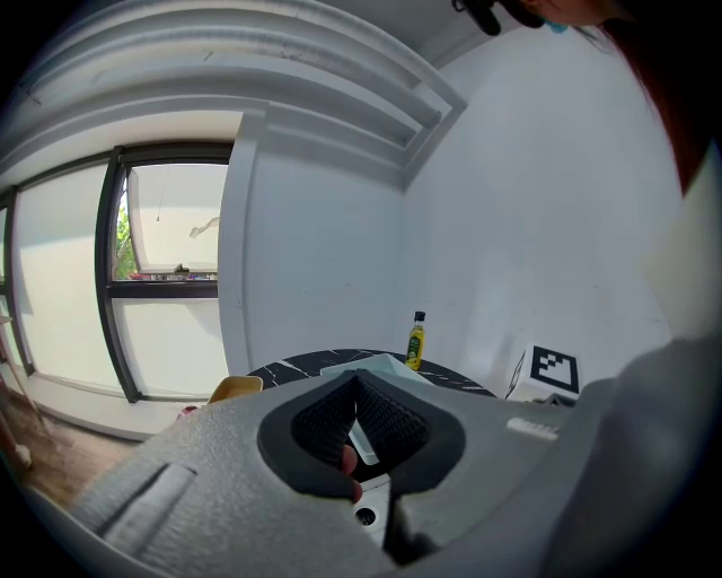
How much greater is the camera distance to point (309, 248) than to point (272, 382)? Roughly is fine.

15 inches.

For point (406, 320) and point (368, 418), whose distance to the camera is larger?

Point (406, 320).

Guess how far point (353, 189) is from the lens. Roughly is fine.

35 inches.

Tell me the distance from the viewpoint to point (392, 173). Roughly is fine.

39 inches.

